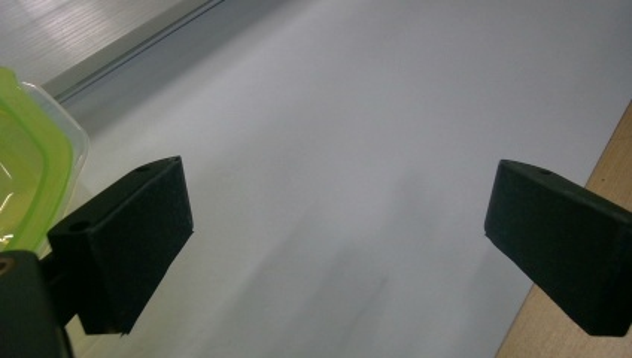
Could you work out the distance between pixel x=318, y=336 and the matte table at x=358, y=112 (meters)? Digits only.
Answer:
0.112
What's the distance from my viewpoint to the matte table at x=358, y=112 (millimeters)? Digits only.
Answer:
176
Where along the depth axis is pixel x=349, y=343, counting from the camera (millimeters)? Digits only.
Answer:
119
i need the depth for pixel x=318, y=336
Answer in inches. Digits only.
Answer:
4.7
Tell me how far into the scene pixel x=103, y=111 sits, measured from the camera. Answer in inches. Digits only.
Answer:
7.4
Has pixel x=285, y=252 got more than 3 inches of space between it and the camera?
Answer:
Yep
